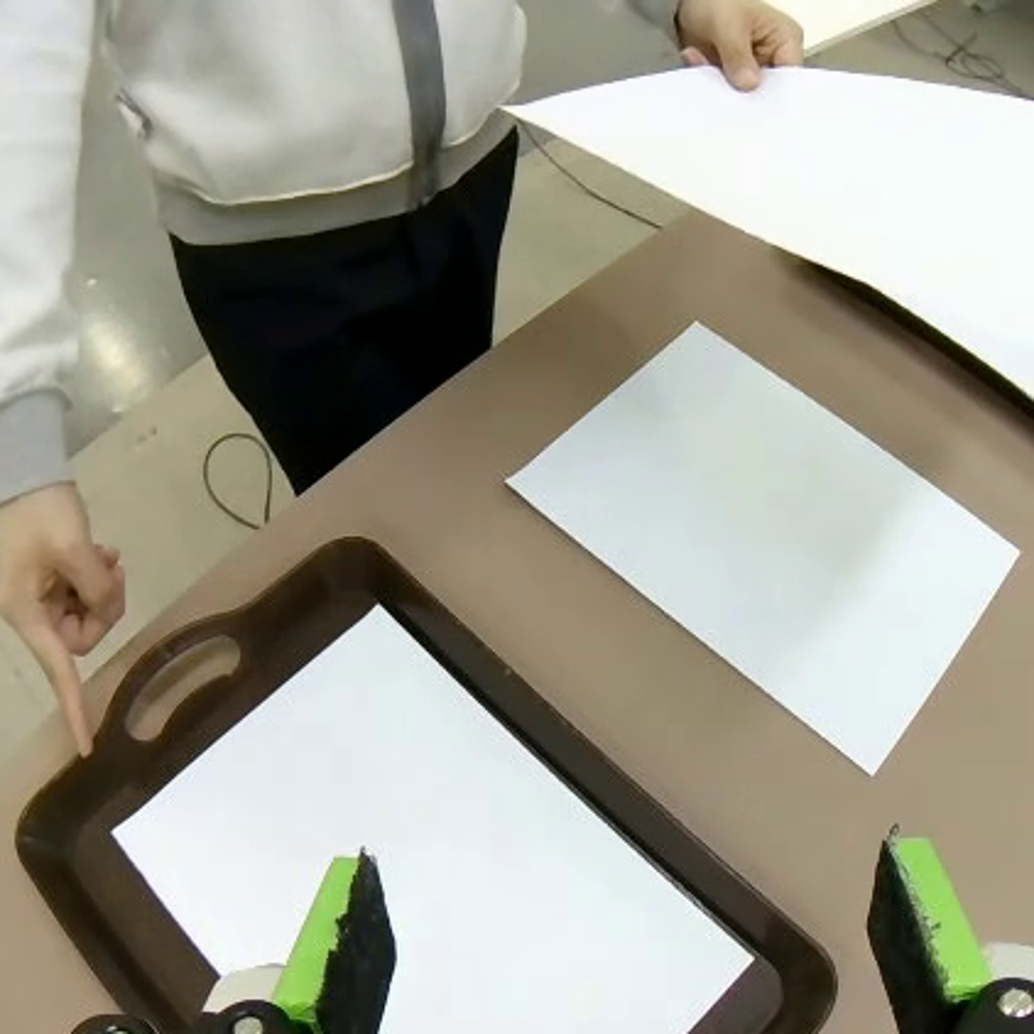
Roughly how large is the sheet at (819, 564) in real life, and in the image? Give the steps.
Actual size: about 29.0 cm
Endpoints: (608, 399), (946, 663)
Size in the image = sqrt((946 - 608)^2 + (663 - 399)^2) = 429 px
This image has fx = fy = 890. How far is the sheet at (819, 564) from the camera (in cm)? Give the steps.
Distance from the camera = focal length * actual size / size in the image = 890 * 29.0 / 429 = 60.2 cm
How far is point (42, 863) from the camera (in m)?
0.42
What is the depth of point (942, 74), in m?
2.49
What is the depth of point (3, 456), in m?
0.39
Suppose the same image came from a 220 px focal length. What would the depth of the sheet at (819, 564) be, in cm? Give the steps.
Distance from the camera = focal length * actual size / size in the image = 220 * 29.0 / 429 = 14.9 cm
